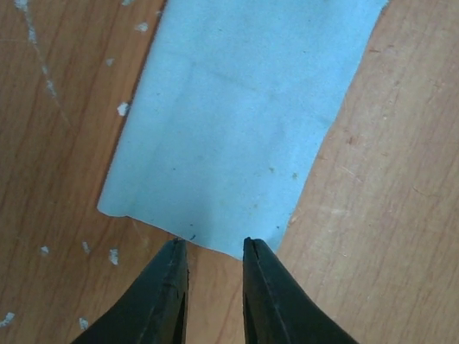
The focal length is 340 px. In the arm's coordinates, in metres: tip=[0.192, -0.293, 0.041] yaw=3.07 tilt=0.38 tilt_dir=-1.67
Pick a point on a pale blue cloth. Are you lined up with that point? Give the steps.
Pale blue cloth: at (270, 13)
Where the gripper would land: (213, 226)
Gap right in the picture ≈ 0.020 m
Gap up in the picture ≈ 0.078 m
Picture right, in the arm's axes = (cos(yaw), sin(yaw)) = (cos(3.07), sin(3.07)) = (-0.997, 0.072)
Picture up, in the arm's axes = (-sin(yaw), cos(yaw)) = (-0.072, -0.997)
Move = gap right * picture right + gap up * picture up = 0.020 * (-0.997, 0.072) + 0.078 * (-0.072, -0.997) = (-0.026, -0.076) m
Goal = tip + move = (0.192, -0.293) + (-0.026, -0.076) = (0.166, -0.369) m
Length of the move = sqrt((-0.026)^2 + (-0.076)^2) = 0.080 m
Lined up (within 0.02 m)? 0.080 >= 0.02, so no
